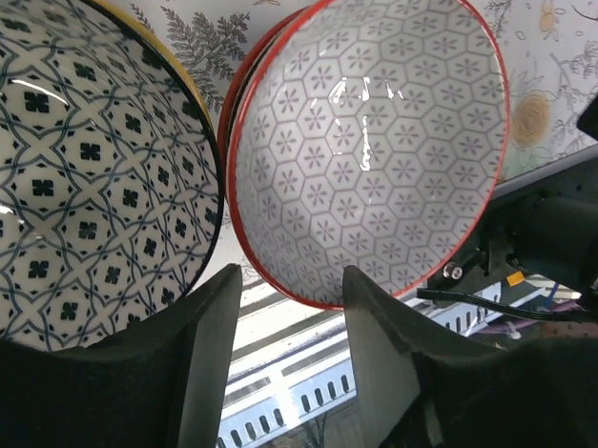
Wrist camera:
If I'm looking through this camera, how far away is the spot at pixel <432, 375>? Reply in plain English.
Seen from the camera, the spot at pixel <432, 375> lies at a depth of 53mm.
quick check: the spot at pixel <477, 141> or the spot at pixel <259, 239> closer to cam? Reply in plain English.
From the camera's viewpoint, the closer of the spot at pixel <477, 141> and the spot at pixel <259, 239> is the spot at pixel <259, 239>.
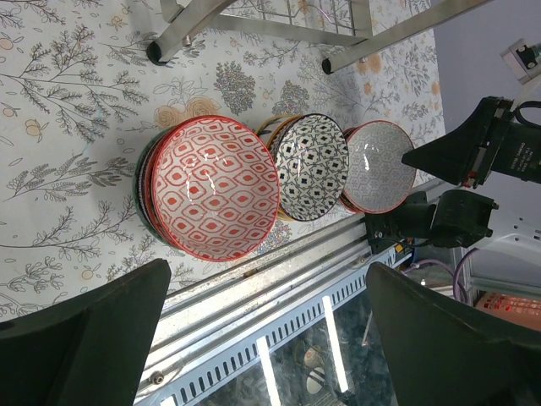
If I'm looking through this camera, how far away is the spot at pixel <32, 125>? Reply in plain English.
Seen from the camera, the spot at pixel <32, 125> lies at a depth of 273mm.
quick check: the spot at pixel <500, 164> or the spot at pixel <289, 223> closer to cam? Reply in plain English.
From the camera's viewpoint, the closer of the spot at pixel <500, 164> and the spot at pixel <289, 223> is the spot at pixel <500, 164>.
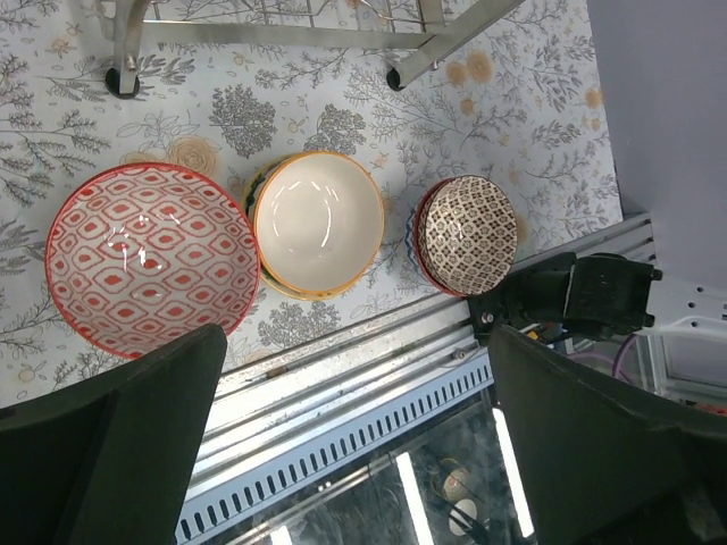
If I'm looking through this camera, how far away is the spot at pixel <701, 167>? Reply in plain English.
Seen from the camera, the spot at pixel <701, 167> lies at a depth of 636mm.
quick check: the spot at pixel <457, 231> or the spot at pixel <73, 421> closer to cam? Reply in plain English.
From the camera's viewpoint, the closer of the spot at pixel <457, 231> and the spot at pixel <73, 421> is the spot at pixel <73, 421>.
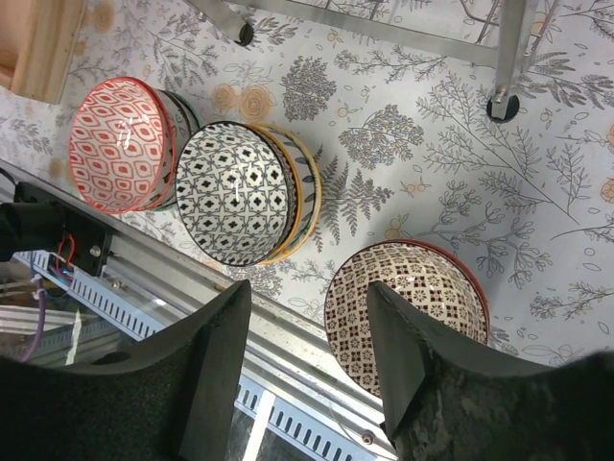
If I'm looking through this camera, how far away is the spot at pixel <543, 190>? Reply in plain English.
Seen from the camera, the spot at pixel <543, 190> lies at a depth of 288mm.
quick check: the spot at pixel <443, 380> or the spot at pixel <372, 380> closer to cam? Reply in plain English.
From the camera's viewpoint, the closer of the spot at pixel <443, 380> and the spot at pixel <372, 380> is the spot at pixel <443, 380>.
